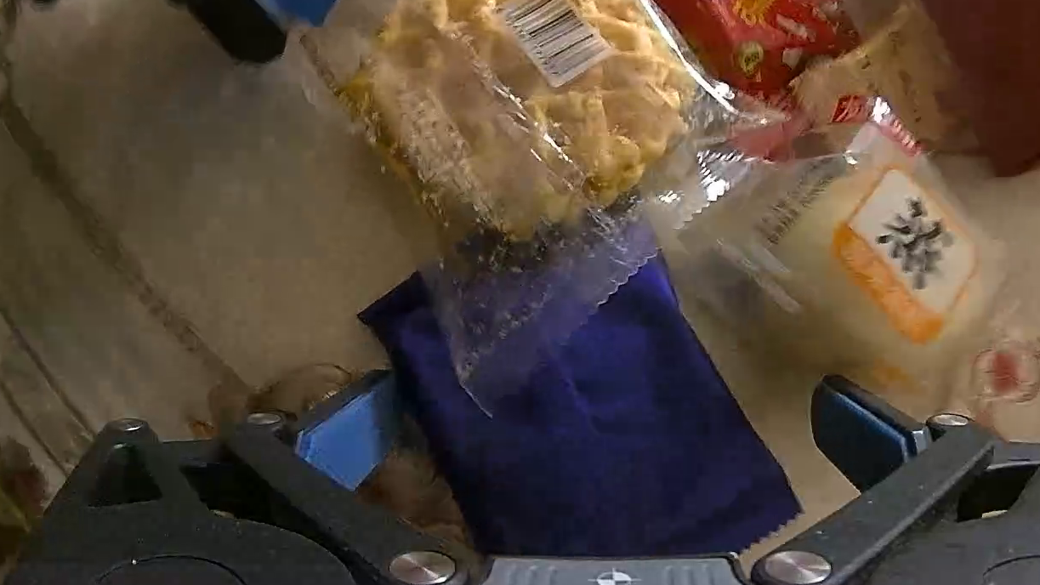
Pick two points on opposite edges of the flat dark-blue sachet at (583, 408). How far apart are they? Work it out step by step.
Real size ≈ 6.8 cm
Edge pixels: (445, 481), (702, 347)
Size in pixels = √((702 − 445)² + (481 − 347)²) = 290 px
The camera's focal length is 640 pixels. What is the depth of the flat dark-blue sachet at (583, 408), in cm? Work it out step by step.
Depth = focal length × real size / size in pixels = 640 × 6.8 / 290 = 15.0 cm
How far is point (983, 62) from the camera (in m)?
0.196
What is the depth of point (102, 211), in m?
0.138
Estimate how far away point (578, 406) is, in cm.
13.8
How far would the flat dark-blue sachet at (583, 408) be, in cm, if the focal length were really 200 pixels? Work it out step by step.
Depth = focal length × real size / size in pixels = 200 × 6.8 / 290 = 4.7 cm
